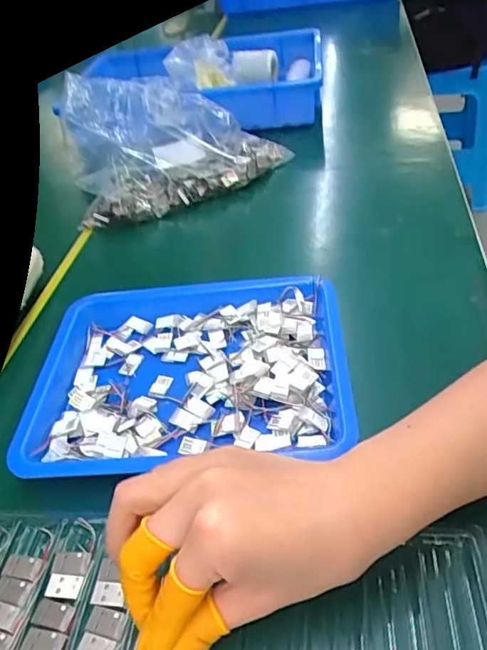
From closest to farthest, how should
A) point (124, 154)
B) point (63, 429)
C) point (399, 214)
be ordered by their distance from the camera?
point (63, 429), point (399, 214), point (124, 154)

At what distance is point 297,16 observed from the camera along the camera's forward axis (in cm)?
119.0

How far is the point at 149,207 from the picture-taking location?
0.561 meters

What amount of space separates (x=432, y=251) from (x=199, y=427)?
26.7cm

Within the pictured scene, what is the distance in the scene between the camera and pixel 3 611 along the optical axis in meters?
0.271

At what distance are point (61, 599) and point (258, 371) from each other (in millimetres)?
178

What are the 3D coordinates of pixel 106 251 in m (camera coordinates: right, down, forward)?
(-0.153, -0.082, 0.584)

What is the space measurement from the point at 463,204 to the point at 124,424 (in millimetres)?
392

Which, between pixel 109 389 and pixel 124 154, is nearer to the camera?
pixel 109 389

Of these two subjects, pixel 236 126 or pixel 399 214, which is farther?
pixel 236 126

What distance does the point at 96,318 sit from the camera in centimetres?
43.2

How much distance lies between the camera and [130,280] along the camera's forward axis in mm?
602

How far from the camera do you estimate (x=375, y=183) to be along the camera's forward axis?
23.25 inches

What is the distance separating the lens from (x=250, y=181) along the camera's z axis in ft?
1.948

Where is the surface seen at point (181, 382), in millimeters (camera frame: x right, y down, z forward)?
(-45, 42, 378)

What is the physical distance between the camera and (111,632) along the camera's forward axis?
0.258 m

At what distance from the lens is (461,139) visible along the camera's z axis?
6.337 feet

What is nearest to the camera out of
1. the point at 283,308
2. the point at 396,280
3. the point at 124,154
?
the point at 283,308

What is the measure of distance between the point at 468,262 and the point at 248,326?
199 millimetres

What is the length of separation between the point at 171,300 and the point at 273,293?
0.279 feet

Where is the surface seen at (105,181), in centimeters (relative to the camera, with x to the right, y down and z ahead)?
(-15.7, -16.3, 59.4)

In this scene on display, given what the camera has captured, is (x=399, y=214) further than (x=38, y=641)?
Yes

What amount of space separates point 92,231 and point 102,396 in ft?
0.851
